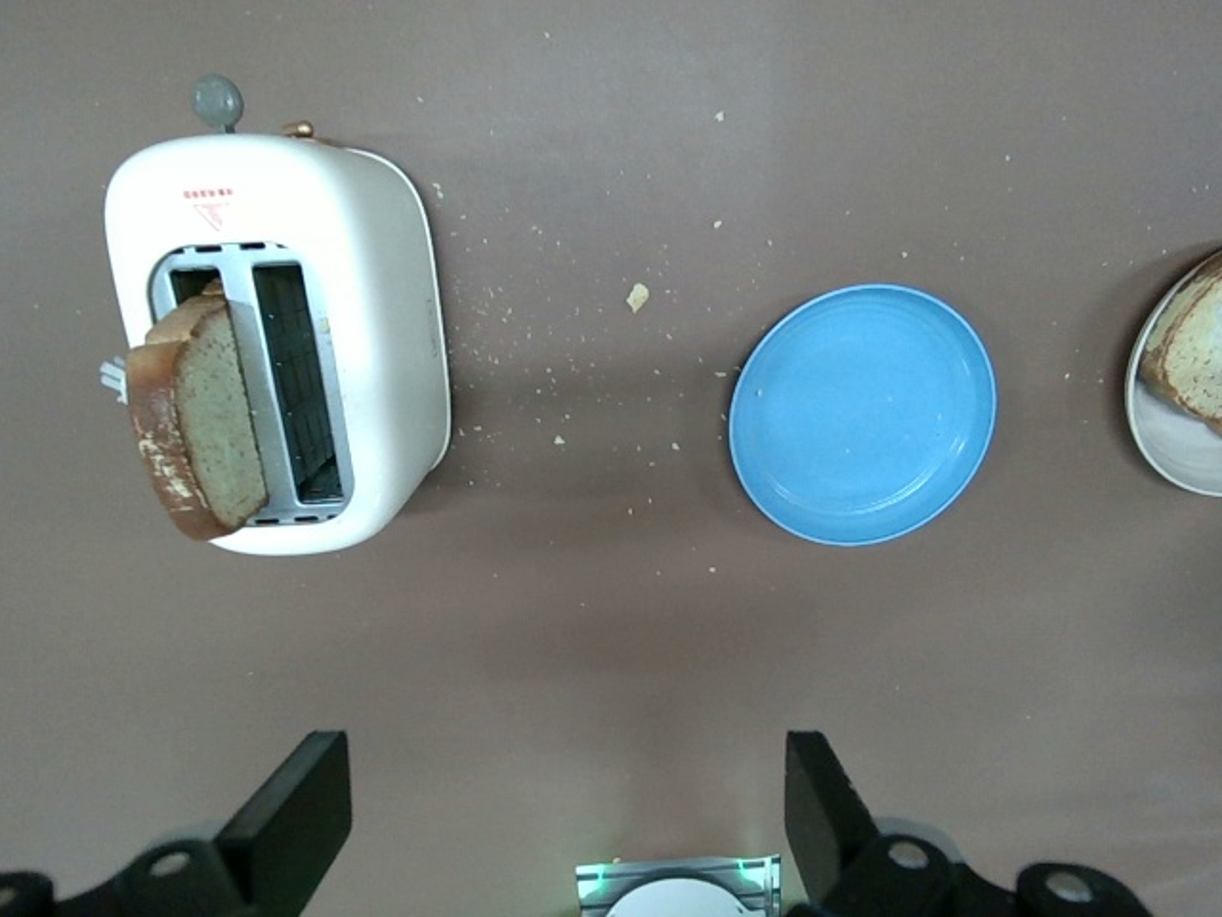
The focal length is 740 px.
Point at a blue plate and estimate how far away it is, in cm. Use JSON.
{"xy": [863, 409], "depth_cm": 56.1}
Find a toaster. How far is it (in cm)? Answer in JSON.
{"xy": [308, 228], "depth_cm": 36.4}
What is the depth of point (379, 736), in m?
0.65
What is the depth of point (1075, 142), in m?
0.51
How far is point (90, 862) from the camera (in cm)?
68.7
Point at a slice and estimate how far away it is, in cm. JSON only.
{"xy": [188, 405], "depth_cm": 33.1}
